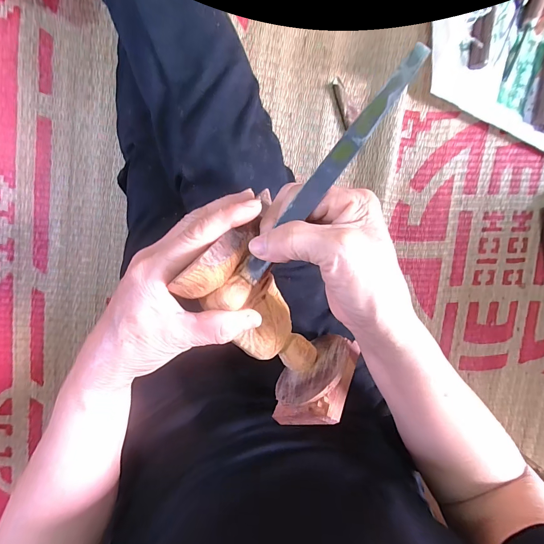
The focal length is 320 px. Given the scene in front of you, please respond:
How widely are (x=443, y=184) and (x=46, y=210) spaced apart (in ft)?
1.826

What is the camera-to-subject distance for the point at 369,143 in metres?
0.441

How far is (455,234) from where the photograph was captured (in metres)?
0.478

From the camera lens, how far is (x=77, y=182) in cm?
42.3

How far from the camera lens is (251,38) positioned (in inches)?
16.35

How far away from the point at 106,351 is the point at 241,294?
9.3cm

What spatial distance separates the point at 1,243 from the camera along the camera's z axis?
421mm

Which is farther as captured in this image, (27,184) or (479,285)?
(479,285)

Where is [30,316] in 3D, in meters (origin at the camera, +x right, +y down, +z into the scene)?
(-0.335, 0.062, 0.440)

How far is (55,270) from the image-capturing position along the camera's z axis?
435 mm

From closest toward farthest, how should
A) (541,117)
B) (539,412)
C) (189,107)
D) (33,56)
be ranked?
(189,107)
(33,56)
(541,117)
(539,412)

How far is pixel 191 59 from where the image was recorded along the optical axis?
0.925 ft

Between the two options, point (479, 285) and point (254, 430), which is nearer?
point (254, 430)

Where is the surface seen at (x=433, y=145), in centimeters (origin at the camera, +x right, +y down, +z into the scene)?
(23.1, -18.2, 45.5)

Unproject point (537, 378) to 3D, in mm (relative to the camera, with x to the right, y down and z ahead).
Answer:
(437, 175, 523)

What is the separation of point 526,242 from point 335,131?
34.0 centimetres

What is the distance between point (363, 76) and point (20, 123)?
1.482ft

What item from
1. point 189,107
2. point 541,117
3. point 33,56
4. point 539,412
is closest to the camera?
point 189,107

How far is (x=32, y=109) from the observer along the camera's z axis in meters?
0.403

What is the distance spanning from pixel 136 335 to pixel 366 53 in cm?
45.8

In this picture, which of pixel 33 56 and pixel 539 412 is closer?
pixel 33 56

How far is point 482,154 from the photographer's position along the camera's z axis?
18.20 inches

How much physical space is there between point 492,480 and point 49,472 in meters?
0.322
